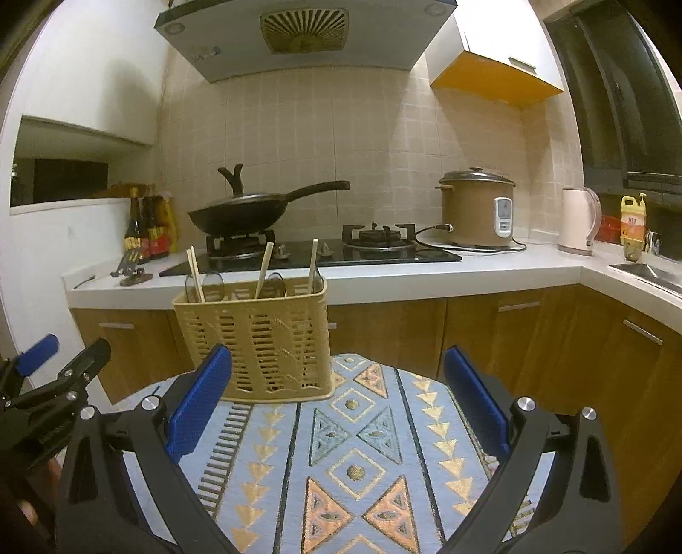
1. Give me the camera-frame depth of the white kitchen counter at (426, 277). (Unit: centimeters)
46.7
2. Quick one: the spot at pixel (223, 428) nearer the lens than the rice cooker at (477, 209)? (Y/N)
Y
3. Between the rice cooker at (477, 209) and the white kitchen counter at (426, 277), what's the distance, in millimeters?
400
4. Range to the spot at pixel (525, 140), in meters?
0.942
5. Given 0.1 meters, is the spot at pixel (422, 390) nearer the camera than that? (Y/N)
N
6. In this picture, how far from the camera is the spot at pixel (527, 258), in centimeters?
57.5
